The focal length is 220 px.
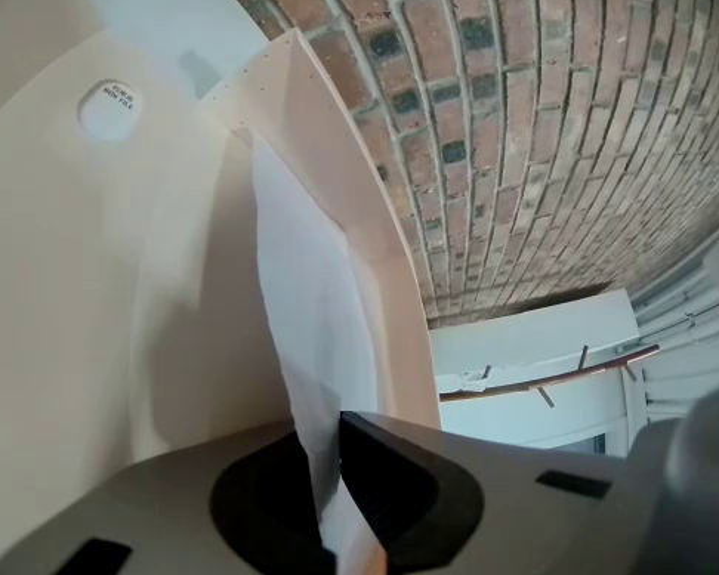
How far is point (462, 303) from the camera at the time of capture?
1.002 m

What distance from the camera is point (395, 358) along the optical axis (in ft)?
0.577

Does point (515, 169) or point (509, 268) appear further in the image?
point (509, 268)

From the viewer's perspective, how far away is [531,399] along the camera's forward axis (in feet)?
4.246

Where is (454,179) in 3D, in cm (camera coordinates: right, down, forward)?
(18.1, -20.5, 39.2)

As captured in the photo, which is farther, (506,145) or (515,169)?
(515,169)

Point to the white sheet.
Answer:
[308,324]

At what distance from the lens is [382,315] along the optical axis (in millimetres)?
186

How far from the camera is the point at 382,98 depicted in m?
0.256

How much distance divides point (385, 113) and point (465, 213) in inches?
11.47

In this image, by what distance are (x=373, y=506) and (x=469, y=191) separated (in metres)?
0.501

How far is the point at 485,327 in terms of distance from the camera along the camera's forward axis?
1.037 m

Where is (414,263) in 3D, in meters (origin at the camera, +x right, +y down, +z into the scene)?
(0.164, -0.071, 0.657)

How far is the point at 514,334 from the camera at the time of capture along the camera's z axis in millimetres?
975

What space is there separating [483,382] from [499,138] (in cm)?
72.3

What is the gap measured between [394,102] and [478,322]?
3.466ft

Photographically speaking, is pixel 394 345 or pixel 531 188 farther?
pixel 531 188

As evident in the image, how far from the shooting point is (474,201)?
443mm
